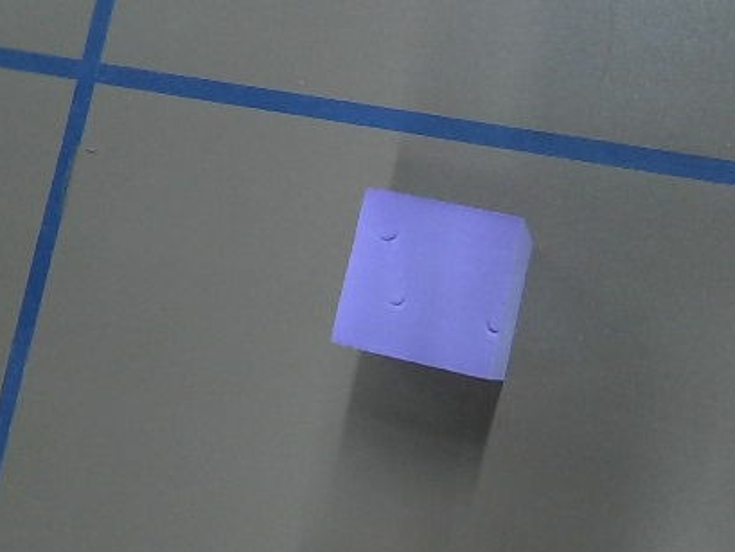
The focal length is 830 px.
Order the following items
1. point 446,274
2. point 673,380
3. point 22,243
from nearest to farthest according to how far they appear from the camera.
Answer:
1. point 446,274
2. point 673,380
3. point 22,243

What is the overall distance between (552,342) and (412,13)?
16.1 cm

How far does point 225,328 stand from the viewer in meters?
0.384

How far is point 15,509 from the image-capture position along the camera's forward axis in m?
0.400

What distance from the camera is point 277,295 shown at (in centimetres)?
38.0

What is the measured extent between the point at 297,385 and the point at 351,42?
15.9 centimetres

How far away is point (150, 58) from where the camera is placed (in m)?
0.410

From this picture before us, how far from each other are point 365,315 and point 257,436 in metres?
0.102

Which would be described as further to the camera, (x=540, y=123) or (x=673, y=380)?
(x=540, y=123)

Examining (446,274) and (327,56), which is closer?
(446,274)

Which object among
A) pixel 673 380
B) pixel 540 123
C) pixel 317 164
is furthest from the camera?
pixel 317 164

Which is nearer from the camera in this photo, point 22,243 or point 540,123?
point 540,123

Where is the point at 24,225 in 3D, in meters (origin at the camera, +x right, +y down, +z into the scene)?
(-0.166, -0.024, 0.417)

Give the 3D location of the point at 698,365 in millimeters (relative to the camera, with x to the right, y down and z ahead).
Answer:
(135, 37, 330)

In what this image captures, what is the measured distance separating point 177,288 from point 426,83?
0.149m

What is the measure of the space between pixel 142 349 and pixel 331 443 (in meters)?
0.101

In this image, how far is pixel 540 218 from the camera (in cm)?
35.4

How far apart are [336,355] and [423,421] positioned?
4.9 cm

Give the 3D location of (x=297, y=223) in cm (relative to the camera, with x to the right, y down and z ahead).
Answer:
(-3.2, -2.4, 38.1)

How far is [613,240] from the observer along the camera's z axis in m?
0.345

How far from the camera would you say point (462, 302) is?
0.975ft

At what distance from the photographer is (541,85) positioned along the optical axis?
36.0 centimetres

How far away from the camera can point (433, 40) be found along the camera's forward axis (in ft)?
1.231
